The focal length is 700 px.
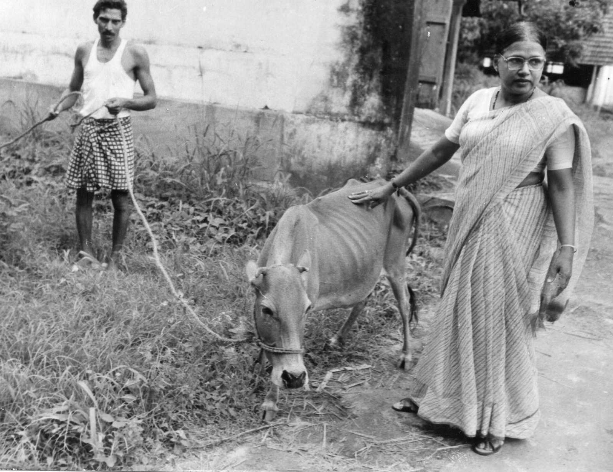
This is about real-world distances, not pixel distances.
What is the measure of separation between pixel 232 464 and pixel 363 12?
14.1ft

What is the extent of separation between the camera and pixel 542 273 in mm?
3404

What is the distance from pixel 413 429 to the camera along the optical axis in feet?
12.0

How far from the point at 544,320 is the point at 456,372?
508 mm

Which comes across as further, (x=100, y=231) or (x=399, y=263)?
(x=100, y=231)

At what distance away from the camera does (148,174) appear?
19.4 ft

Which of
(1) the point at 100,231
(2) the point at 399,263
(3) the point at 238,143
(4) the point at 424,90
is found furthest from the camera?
(4) the point at 424,90

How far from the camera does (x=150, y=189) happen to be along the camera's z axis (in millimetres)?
5844

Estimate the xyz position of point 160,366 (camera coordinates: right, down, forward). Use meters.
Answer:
(-0.74, 0.66, 3.54)

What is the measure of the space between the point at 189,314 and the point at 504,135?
2.06 m

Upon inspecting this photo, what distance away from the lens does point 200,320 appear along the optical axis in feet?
13.3

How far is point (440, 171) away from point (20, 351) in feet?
19.7

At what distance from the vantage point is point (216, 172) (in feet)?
19.6

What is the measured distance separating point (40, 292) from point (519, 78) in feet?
9.83

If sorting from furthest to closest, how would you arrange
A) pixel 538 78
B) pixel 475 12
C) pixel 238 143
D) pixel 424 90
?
pixel 475 12, pixel 424 90, pixel 238 143, pixel 538 78

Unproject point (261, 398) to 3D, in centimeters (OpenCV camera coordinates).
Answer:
(-24, 86, 374)

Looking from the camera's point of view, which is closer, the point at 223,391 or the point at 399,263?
the point at 223,391

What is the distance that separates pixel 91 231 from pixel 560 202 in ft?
10.5

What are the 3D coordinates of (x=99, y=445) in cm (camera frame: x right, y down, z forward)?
(-87, 88, 296)

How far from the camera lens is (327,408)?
3.81 meters

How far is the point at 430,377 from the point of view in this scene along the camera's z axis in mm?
3650

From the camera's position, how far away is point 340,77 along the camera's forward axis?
630 cm

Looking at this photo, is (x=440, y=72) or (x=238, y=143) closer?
(x=238, y=143)
